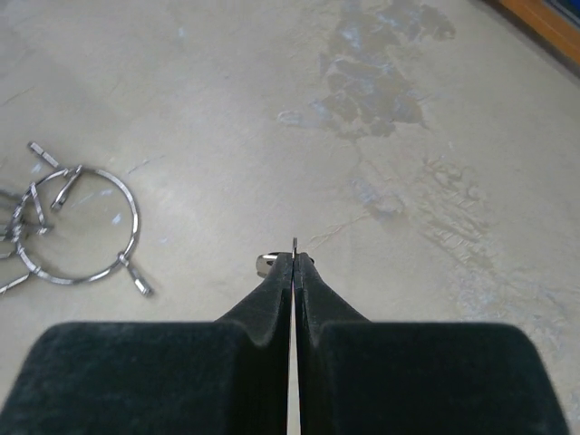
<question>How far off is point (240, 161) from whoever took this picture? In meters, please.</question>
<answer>0.271 m.</answer>
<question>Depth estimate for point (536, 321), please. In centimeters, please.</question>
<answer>26.6 cm.</answer>
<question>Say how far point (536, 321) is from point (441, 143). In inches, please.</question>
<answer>6.0 in.</answer>
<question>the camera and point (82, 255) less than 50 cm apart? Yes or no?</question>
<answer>Yes.</answer>
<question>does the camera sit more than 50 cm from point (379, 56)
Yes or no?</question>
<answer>No.</answer>
